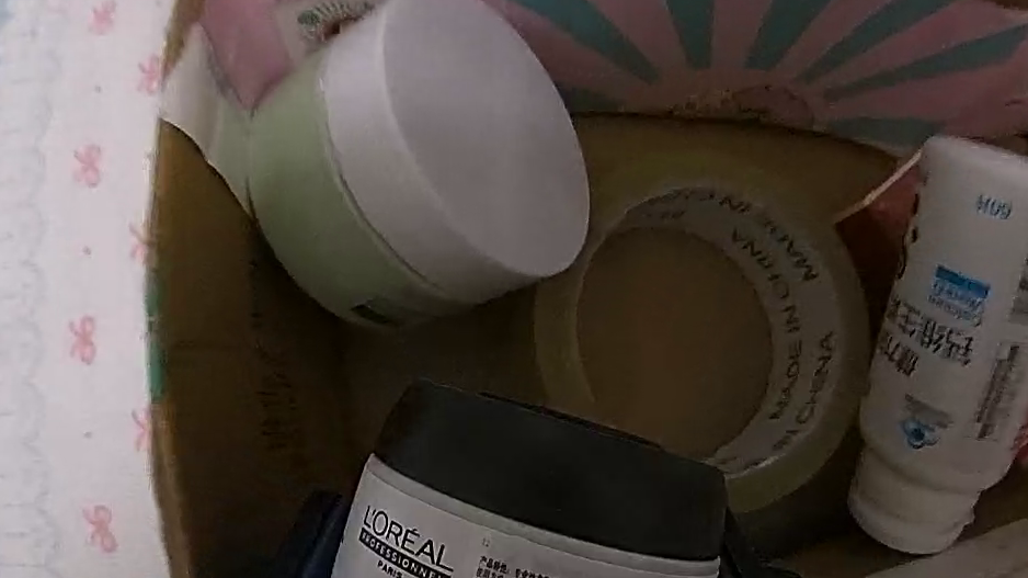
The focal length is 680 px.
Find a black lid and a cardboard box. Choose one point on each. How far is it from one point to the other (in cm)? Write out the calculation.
Black lid: at (547, 469), depth ≈ 8.5 cm
Cardboard box: at (273, 400), depth ≈ 13.5 cm
Gap across the image ≈ 5.5 cm
Depth gap = 13.5 - 8.5 = 5.0 cm
Distance = sqrt(gap across the image^2 + depth gap^2) = sqrt(5.5^2 + 5.0^2) = 7.4 cm
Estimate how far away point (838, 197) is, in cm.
20.8
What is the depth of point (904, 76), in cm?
16.8
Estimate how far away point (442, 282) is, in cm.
12.9
